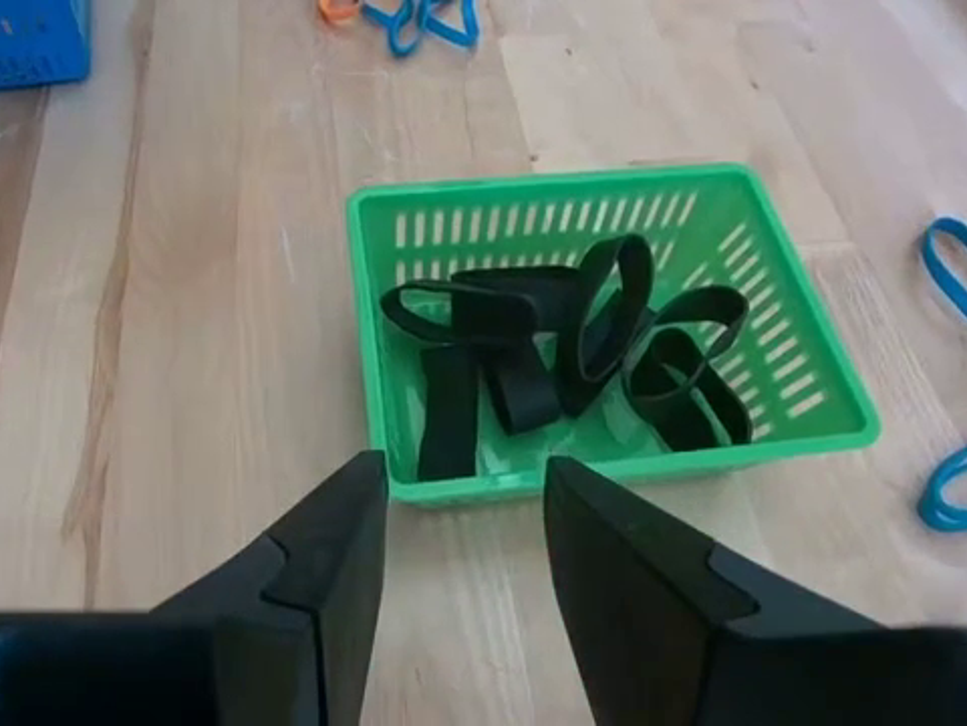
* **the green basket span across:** 150 millimetres
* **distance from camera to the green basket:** 243 millimetres
